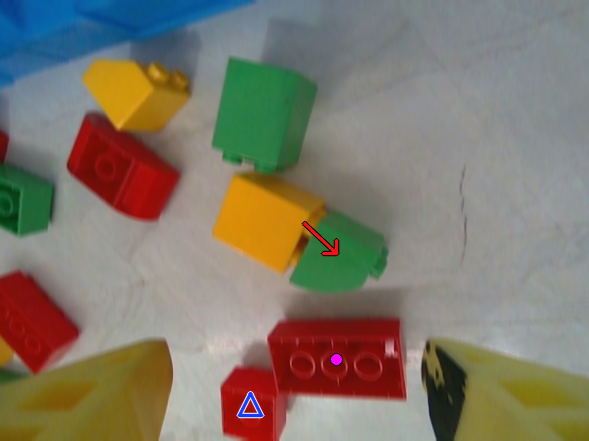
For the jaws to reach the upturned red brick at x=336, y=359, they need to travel 2 centimetres right, 7 centimetres down and 6 centimetres forward.
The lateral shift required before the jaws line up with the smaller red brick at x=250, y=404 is 2 centimetres left.
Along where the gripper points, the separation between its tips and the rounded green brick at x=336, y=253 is 6 centimetres.
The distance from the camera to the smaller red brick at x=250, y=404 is 19 centimetres.
